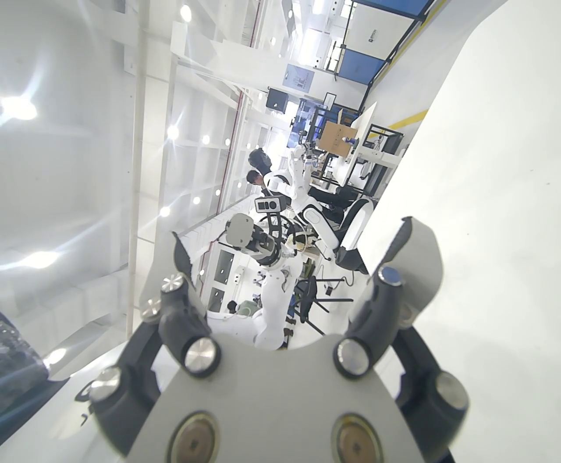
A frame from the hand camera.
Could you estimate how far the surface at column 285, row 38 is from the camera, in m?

4.973 metres

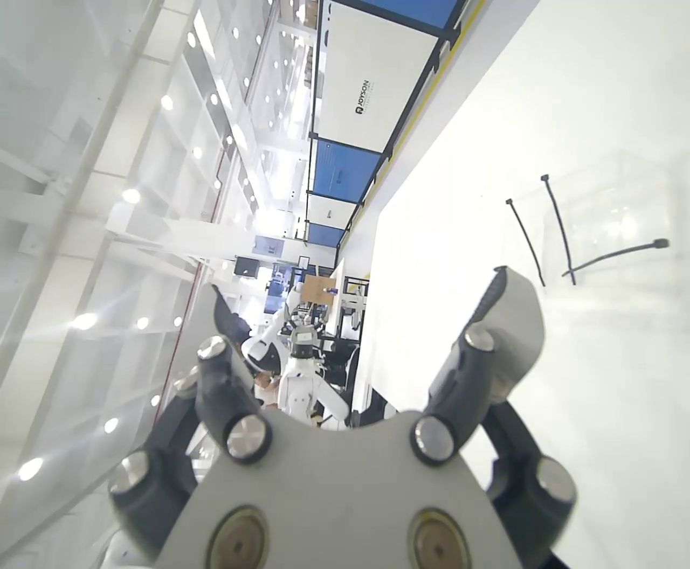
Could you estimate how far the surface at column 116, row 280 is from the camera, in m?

4.495 metres

